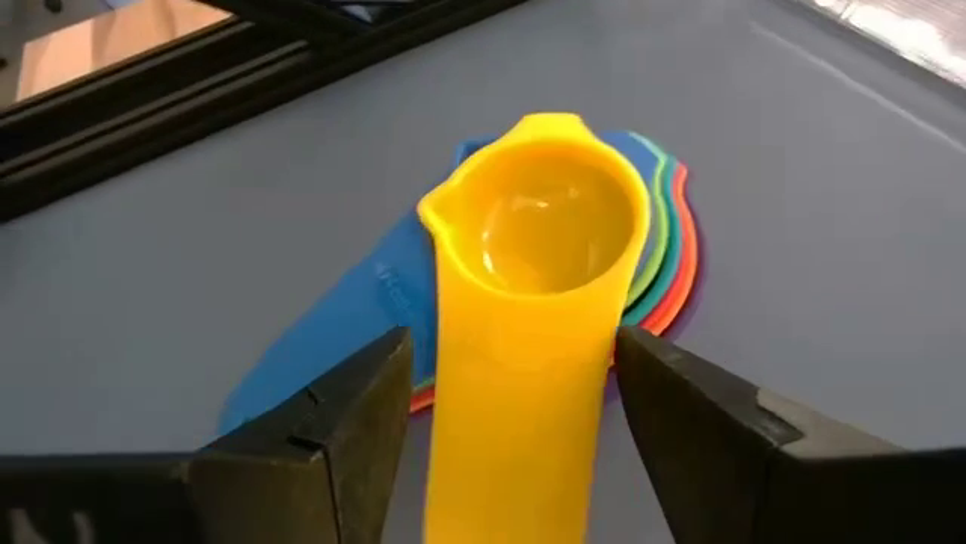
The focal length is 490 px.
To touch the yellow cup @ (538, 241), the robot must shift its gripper 1 cm right, 2 cm up and 3 cm forward.
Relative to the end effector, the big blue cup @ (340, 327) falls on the left.
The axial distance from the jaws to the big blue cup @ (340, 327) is 3 cm.
